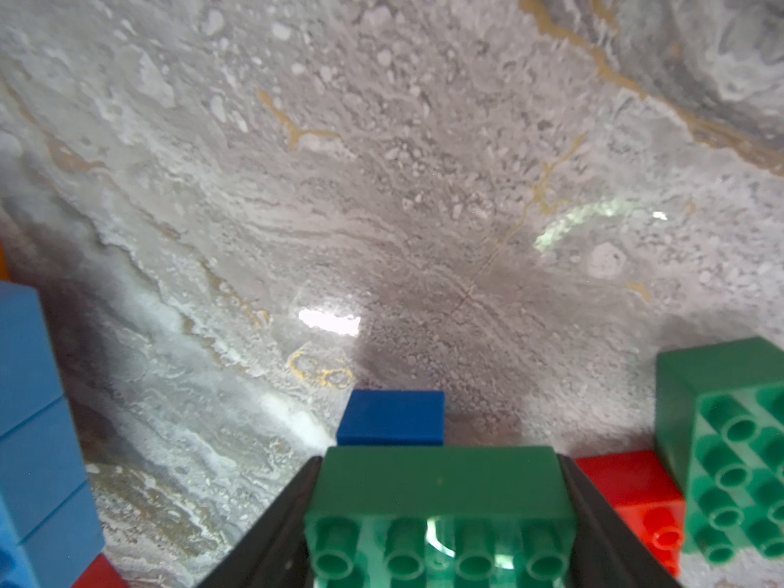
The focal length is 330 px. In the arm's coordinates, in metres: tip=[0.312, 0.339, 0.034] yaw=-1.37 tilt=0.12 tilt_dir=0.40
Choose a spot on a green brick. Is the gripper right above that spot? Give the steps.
Green brick: pixel (421, 517)
Spot straight below the gripper: (438, 476)
Gap right in the picture ≈ -0.004 m
Gap up in the picture ≈ 0.008 m (measured parallel to the ground, though from here the point appears below the landing spot)
Picture right, in the arm's axes = (cos(yaw), sin(yaw)) = (cos(-1.37), sin(-1.37)) = (0.199, -0.980)
Picture up, in the arm's axes = (-sin(yaw), cos(yaw)) = (0.980, 0.199)
Move = gap right · picture right + gap up · picture up = -0.004 · (0.199, -0.980) + 0.008 · (0.980, 0.199) = (0.007, 0.006) m
New position = tip + move = (0.312, 0.339) + (0.007, 0.006) = (0.319, 0.345) m
Distance to move = √(0.007² + 0.006²) = 0.009 m
Lined up (within 0.02 m)? 0.009 < 0.02, so yes
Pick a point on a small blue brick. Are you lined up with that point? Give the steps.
Small blue brick: pixel (388, 417)
Spot straight below the gripper: (438, 476)
Gap right in the picture ≈ -0.015 m
Gap up in the picture ≈ 0.009 m
Picture right, in the arm's axes = (cos(yaw), sin(yaw)) = (cos(-1.37), sin(-1.37)) = (0.199, -0.980)
Picture up, in the arm's axes = (-sin(yaw), cos(yaw)) = (0.980, 0.199)
Move = gap right · picture right + gap up · picture up = -0.015 · (0.199, -0.980) + 0.009 · (0.980, 0.199) = (0.006, 0.016) m
New position = tip + move = (0.312, 0.339) + (0.006, 0.016) = (0.318, 0.355) m
Distance to move = √(0.006² + 0.016²) = 0.017 m
Lined up (within 0.02 m)? 0.017 < 0.02, so yes
